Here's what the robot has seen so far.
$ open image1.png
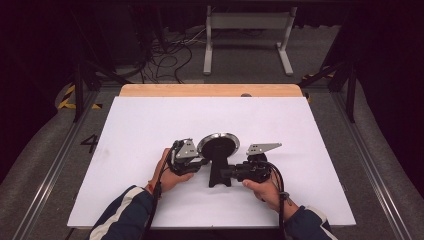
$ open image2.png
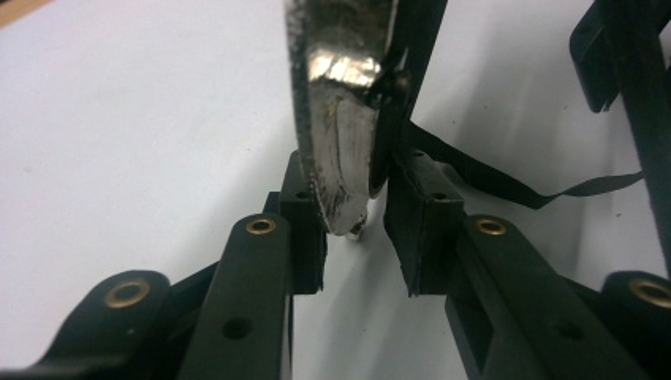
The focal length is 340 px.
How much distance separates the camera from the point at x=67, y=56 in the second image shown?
I'd say 22.6 cm.

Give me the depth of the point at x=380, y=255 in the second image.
About 13.2 cm.

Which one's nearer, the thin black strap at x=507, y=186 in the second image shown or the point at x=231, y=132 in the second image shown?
It's the thin black strap at x=507, y=186 in the second image shown.

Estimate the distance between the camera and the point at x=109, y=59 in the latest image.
Maybe 22.1 cm.

